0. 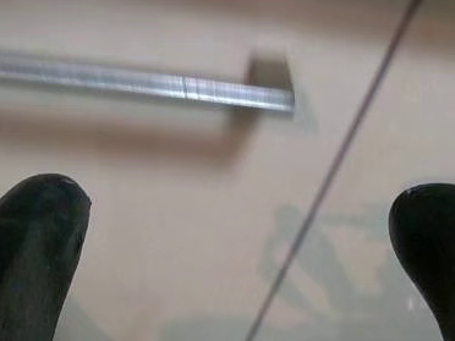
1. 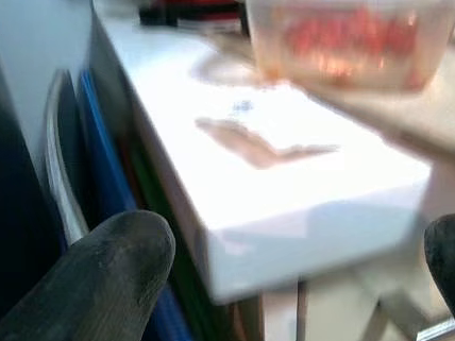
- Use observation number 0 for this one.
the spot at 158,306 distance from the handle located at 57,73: 22 centimetres
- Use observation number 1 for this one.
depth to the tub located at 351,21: 22 centimetres
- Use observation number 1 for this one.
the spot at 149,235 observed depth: 9 centimetres
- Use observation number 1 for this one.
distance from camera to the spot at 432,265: 10 centimetres
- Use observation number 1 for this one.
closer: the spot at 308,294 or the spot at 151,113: the spot at 308,294
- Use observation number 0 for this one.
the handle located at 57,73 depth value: 19 centimetres
